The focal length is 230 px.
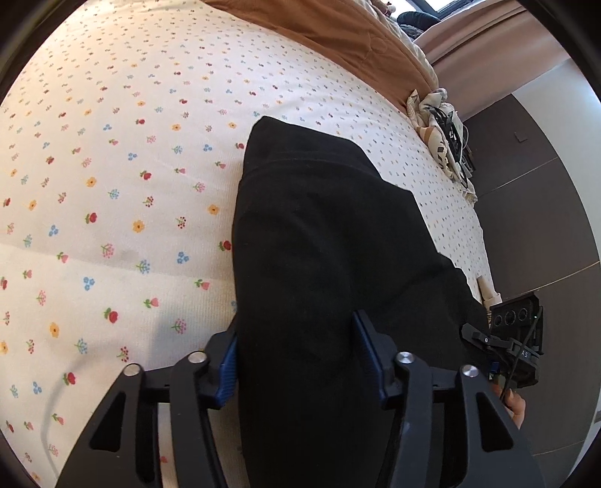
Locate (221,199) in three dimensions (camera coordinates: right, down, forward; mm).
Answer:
(-50, -36, 143)

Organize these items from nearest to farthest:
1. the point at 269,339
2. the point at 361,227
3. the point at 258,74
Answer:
the point at 269,339 → the point at 361,227 → the point at 258,74

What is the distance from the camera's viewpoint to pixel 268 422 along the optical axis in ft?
0.265

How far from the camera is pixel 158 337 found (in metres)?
0.096

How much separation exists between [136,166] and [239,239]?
0.287 feet

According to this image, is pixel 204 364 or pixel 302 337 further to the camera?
pixel 302 337

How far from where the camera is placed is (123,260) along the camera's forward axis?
0.097m

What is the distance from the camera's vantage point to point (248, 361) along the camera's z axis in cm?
9.2

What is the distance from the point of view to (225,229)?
13.9 cm

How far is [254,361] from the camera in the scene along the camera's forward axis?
0.092 m

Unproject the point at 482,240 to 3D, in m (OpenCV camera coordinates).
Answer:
(0.545, -0.041, 0.528)

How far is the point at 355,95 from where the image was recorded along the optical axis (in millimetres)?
336

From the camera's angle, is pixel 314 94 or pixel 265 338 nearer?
pixel 265 338

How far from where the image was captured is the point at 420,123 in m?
0.513

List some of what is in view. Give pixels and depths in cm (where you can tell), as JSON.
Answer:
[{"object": "orange-brown blanket", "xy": [338, 29]}, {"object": "black garment", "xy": [331, 240]}, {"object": "flowered bedsheet", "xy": [112, 149], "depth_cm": 10.5}]

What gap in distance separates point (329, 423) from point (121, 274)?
0.128 m

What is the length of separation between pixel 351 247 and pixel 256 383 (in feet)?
0.310
